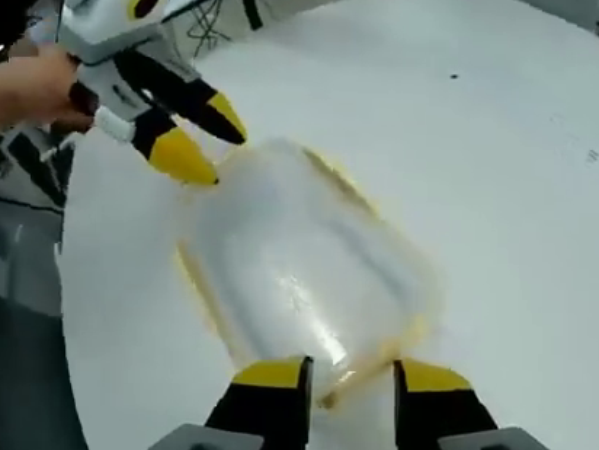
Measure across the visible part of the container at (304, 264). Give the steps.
Real size ≈ 16.5 cm
Edge pixels: (216, 332), (376, 209)
Size in the image = √((376 - 216)² + (332 - 209)²) = 202 px
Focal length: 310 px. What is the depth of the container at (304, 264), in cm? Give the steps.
Depth = focal length × real size / size in the image = 310 × 16.5 / 202 = 25.3 cm
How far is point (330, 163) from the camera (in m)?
0.301
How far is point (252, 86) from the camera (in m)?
0.427
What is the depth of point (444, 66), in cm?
39.3
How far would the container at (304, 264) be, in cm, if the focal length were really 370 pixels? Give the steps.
Depth = focal length × real size / size in the image = 370 × 16.5 / 202 = 30.2 cm
